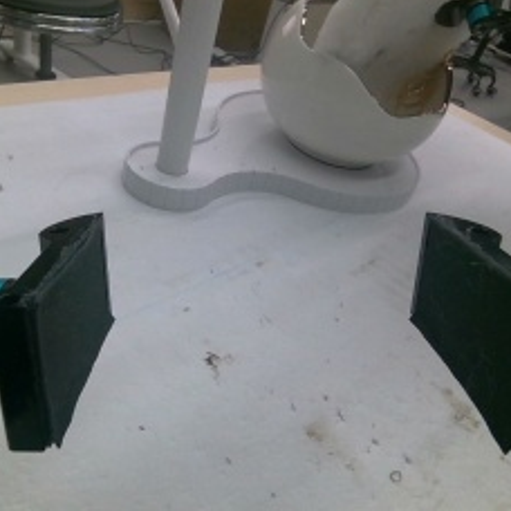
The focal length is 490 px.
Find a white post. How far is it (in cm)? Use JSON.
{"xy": [191, 86], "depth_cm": 26.7}
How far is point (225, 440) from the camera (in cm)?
18.2
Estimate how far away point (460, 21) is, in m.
0.29
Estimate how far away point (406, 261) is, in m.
0.30
